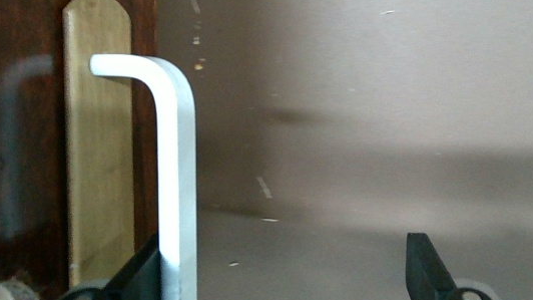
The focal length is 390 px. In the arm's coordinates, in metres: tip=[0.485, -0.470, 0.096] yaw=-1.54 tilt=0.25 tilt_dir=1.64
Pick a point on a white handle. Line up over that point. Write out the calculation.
White handle: at (168, 85)
Going straight down, the gripper lands at: (340, 170)
Gap right in the picture ≈ -0.032 m
Gap up in the picture ≈ 0.069 m
Picture right, in the arm's axes = (cos(yaw), sin(yaw)) = (cos(-1.54), sin(-1.54)) = (0.031, -1.000)
Picture up, in the arm's axes = (-sin(yaw), cos(yaw)) = (1.000, 0.031)
Move = gap right × picture right + gap up × picture up = -0.032 × (0.031, -1.000) + 0.069 × (1.000, 0.031) = (0.068, 0.034) m
New position = tip + move = (0.485, -0.470) + (0.068, 0.034) = (0.553, -0.436) m
Length of the move = √(0.068² + 0.034²) = 0.076 m
Already lined up (within 0.02 m)? 0.076 ≥ 0.02, so no
